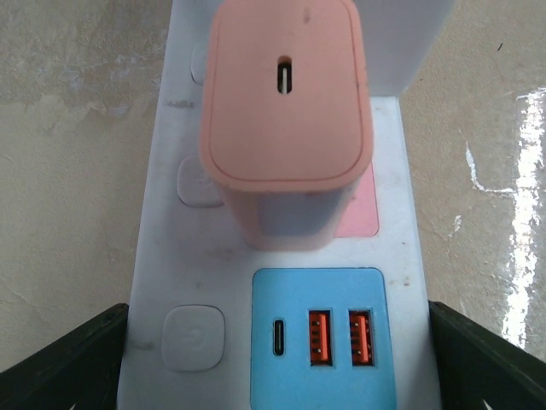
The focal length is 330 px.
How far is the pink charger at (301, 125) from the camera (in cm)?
5.4
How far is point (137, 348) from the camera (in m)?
0.085
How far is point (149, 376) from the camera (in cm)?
8.3
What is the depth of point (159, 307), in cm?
8.8
